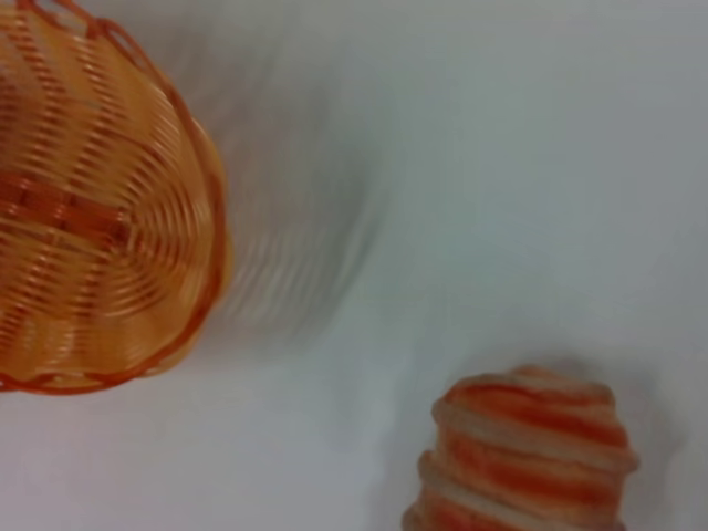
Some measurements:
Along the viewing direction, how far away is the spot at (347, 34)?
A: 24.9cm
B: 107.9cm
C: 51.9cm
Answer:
A
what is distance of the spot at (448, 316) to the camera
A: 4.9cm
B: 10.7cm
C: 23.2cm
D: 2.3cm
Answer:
C
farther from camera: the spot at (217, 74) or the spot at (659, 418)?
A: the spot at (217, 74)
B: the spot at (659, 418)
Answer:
A
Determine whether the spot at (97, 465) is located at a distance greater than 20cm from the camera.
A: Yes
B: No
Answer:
A
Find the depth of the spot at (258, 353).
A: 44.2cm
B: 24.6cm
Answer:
B
